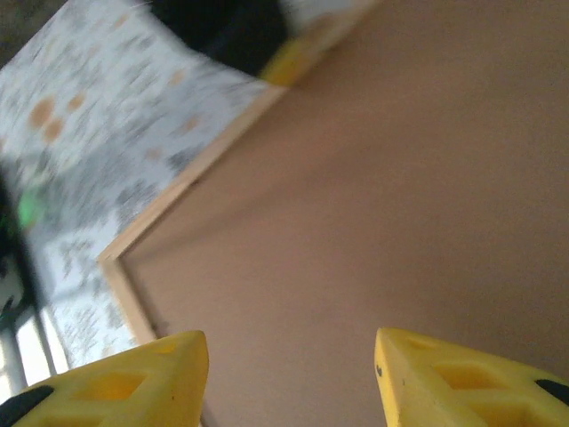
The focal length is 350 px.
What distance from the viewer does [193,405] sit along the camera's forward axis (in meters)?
0.081

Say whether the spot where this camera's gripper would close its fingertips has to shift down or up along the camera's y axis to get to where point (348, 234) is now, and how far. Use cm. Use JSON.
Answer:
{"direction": "up", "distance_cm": 2.3}

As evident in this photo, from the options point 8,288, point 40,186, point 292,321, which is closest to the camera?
point 292,321

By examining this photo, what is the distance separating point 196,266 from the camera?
0.243 meters

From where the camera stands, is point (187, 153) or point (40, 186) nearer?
point (187, 153)

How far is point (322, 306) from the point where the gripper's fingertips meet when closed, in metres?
0.112

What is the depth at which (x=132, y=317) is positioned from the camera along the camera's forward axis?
0.252m

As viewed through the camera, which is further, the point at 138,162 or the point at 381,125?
the point at 138,162

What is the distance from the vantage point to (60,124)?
0.373 metres

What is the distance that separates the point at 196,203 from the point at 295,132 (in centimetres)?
9.0

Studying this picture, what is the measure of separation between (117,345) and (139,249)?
0.072m

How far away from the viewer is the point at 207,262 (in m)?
0.241

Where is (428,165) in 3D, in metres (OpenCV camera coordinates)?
(0.084, -0.029, 0.207)

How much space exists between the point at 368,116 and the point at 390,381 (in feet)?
0.611

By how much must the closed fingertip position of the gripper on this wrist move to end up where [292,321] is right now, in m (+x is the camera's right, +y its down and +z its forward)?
(0.002, 0.029, 0.113)

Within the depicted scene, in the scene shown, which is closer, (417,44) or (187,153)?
(417,44)

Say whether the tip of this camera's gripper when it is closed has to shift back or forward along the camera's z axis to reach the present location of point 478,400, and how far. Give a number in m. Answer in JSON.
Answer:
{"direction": "back", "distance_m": 0.035}

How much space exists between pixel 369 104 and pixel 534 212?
118 millimetres

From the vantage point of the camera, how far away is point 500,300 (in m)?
0.171

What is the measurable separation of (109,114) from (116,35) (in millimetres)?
109

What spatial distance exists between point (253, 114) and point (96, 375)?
0.226m

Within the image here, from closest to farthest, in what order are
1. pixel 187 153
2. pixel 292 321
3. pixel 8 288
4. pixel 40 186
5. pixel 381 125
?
pixel 292 321 < pixel 381 125 < pixel 187 153 < pixel 8 288 < pixel 40 186

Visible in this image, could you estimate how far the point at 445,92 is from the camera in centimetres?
22.0

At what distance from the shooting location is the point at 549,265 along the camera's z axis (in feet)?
0.550

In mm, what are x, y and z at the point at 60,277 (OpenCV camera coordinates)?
(-199, 57, 301)

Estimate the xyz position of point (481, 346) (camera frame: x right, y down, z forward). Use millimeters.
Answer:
(95, 65, 168)

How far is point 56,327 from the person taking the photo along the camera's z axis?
0.937 feet
